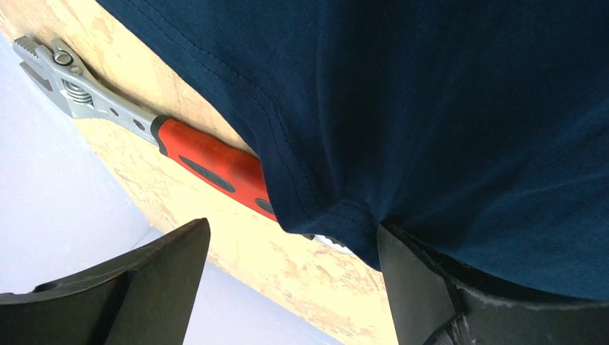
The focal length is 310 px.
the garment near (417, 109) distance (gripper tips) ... 8.2 cm
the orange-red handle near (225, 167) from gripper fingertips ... 4.7 cm
